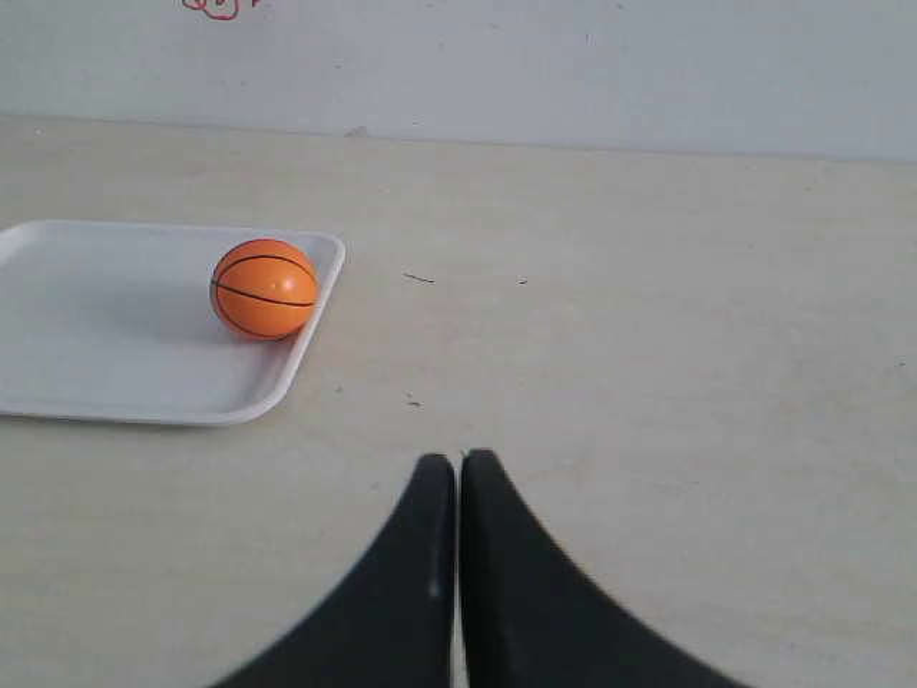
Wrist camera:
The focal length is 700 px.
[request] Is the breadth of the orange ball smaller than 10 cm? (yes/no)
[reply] yes
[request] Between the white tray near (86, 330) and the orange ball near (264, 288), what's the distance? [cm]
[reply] 13.3
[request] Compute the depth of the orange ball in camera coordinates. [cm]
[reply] 39.2
